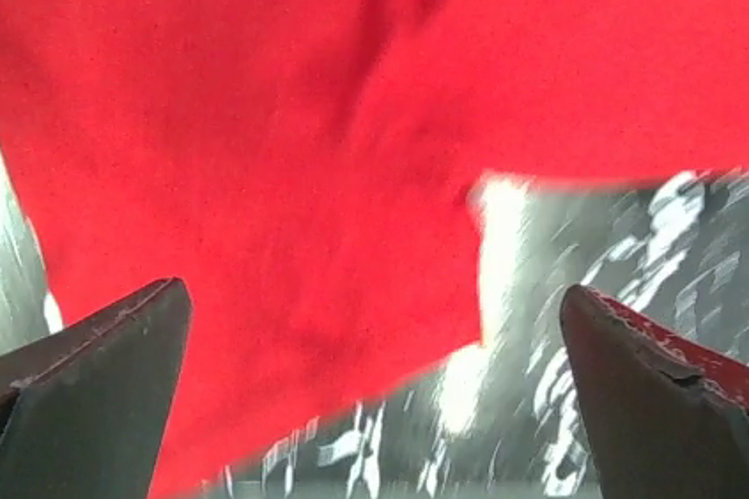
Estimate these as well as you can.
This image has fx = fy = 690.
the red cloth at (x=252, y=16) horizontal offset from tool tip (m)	left 0.05
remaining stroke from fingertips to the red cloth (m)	0.15
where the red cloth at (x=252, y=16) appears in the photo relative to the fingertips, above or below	above
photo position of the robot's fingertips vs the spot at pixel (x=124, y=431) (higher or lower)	higher
